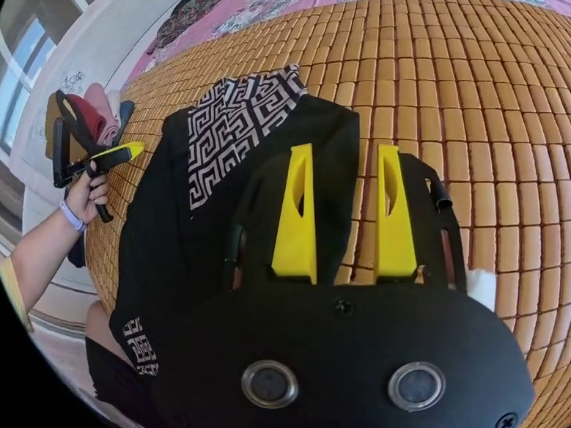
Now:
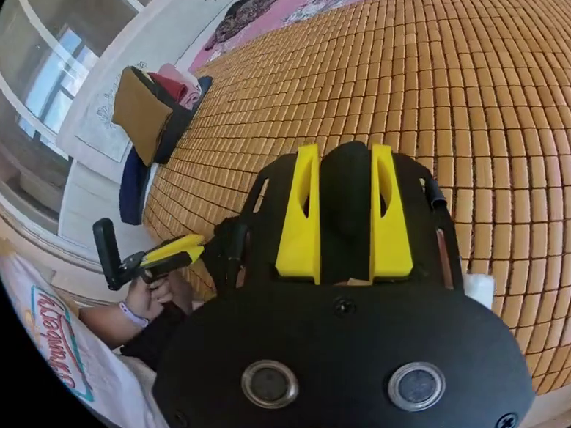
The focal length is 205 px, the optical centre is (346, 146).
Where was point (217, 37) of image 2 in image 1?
[157, 41]
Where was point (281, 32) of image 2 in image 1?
[206, 49]
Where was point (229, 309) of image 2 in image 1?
on the gripper
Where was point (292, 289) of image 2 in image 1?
on the gripper
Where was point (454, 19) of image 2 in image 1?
[428, 56]
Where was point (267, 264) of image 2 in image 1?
on the gripper
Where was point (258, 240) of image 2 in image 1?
on the gripper
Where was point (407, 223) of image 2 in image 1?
on the gripper
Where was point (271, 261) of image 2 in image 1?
on the gripper
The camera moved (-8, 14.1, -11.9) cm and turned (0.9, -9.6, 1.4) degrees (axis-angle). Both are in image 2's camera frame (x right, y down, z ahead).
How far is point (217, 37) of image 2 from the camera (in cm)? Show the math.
Same point in image 1: (157, 41)
Lens distortion: too large to triangulate
Estimated depth ≈ 95.2 cm
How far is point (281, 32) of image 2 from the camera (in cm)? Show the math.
Same point in image 1: (206, 49)
Lens distortion: too large to triangulate
Estimated depth ≈ 61.0 cm
